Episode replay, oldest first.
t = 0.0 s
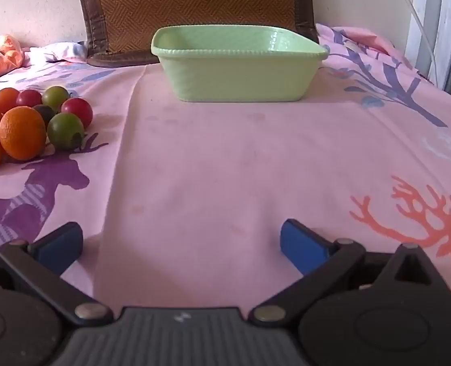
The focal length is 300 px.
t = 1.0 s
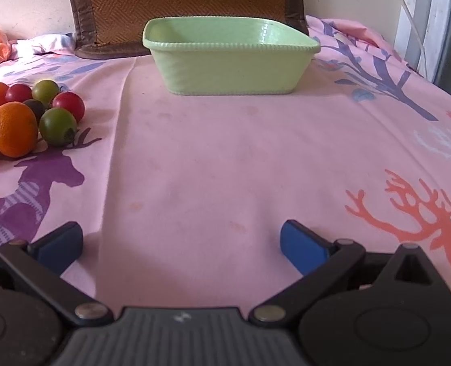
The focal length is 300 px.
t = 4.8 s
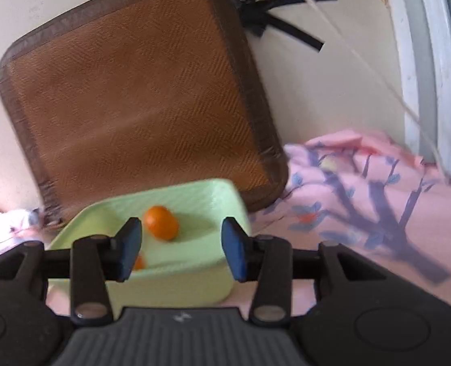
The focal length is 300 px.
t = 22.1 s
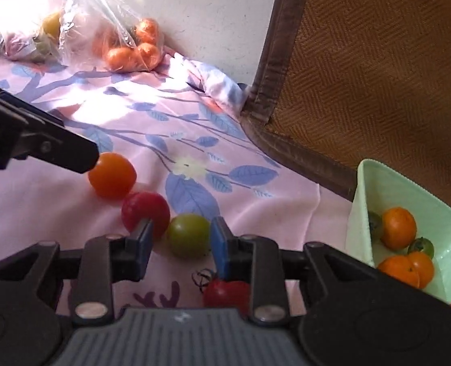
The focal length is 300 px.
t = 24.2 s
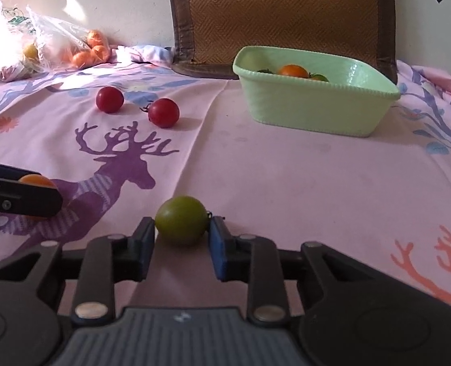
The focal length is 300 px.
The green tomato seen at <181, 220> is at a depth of 13.5 centimeters.
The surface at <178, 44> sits 48.0 centimeters from the camera.
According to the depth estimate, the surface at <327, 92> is 24.2 centimeters from the camera.
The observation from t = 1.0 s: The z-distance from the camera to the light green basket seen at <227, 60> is 23.8 centimeters.
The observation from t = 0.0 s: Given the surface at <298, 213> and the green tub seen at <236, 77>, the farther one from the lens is the green tub seen at <236, 77>.
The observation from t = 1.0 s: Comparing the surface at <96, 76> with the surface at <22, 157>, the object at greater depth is the surface at <96, 76>.
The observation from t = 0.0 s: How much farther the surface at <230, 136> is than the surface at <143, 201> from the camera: 5.9 centimeters.
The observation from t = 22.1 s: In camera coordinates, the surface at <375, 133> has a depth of 32.8 centimeters.
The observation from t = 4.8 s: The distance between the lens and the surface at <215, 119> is 39.3 centimeters.
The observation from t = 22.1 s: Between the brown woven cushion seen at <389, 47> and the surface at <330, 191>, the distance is 17.3 centimeters.
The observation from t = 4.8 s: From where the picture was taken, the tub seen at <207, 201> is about 32.7 centimeters away.
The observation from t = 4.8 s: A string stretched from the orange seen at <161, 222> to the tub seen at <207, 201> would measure 5.4 centimeters.
